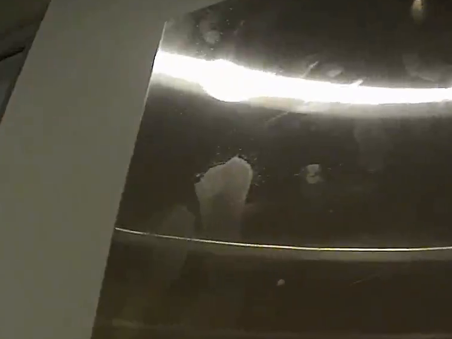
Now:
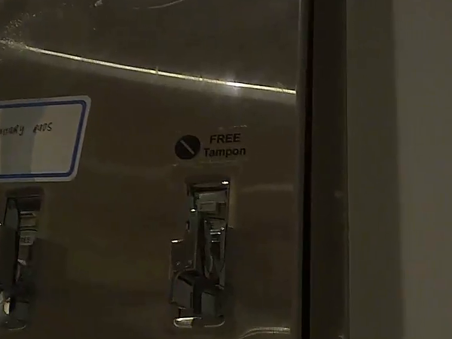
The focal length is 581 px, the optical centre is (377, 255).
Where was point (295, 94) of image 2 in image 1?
out of view
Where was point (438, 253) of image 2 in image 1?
out of view
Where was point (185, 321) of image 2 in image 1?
out of view
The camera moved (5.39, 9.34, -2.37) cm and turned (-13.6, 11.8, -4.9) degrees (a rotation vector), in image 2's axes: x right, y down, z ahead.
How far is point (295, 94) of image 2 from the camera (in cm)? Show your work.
Match in image 1: out of view, so can't triangulate
Estimated depth ≈ 34.7 cm
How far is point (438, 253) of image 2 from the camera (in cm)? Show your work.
Match in image 1: out of view, so can't triangulate
Estimated depth ≈ 37.3 cm
